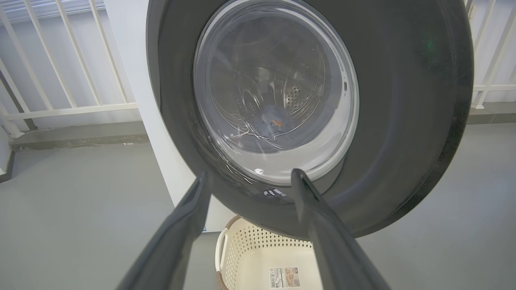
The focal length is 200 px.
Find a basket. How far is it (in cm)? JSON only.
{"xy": [266, 261], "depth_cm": 53.7}
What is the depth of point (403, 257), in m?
0.514
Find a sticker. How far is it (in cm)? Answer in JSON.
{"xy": [284, 276], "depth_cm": 49.8}
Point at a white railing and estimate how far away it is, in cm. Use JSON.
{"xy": [53, 112], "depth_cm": 110.2}
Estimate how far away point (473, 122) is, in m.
1.166
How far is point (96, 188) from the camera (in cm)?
85.1
